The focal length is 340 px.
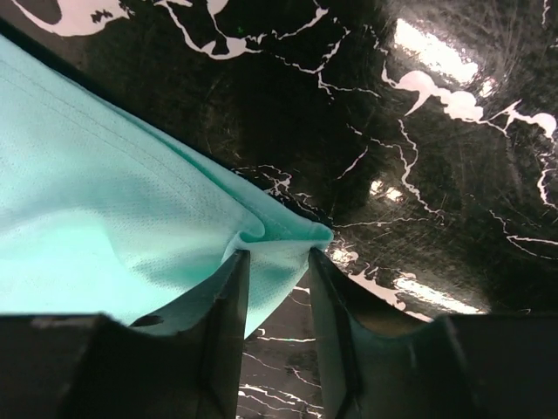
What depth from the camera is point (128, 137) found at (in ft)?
0.40

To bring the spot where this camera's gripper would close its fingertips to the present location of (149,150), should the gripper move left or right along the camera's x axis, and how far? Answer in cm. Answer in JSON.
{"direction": "left", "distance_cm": 4.7}

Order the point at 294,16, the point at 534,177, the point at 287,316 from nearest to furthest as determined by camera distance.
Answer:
the point at 294,16
the point at 534,177
the point at 287,316

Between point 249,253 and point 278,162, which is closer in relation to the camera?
point 278,162

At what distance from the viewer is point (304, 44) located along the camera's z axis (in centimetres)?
9.9

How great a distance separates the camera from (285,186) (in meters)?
0.13

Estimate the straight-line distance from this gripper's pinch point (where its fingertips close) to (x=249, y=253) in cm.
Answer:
1.3

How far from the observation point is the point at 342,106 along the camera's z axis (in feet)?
0.36

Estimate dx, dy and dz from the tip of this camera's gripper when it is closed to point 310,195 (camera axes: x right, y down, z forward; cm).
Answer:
(1.3, -2.6, -1.7)

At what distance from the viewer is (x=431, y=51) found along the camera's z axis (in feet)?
0.32

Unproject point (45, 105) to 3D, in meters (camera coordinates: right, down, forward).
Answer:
(-0.082, -0.037, 0.117)

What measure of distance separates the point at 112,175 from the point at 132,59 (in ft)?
0.15

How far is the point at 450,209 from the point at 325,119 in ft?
0.20

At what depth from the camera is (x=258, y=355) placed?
8.29 inches

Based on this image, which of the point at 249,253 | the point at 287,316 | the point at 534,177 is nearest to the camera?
the point at 534,177

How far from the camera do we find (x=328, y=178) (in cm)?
12.6

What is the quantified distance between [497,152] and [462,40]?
4.0 centimetres

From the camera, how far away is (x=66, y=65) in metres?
0.11

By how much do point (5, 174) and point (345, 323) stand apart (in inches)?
5.72

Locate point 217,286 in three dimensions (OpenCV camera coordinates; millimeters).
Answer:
(-19, 22, 102)

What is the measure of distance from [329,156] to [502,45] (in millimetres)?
58

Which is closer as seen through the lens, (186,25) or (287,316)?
(186,25)

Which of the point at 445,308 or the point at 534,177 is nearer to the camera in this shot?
the point at 534,177

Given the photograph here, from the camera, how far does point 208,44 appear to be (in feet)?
0.33

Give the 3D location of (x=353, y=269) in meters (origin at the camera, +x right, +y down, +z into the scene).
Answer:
(0.032, 0.025, 0.154)

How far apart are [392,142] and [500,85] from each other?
34mm

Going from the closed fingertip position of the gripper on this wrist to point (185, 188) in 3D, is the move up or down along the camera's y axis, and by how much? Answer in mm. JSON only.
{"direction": "up", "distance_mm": 29}
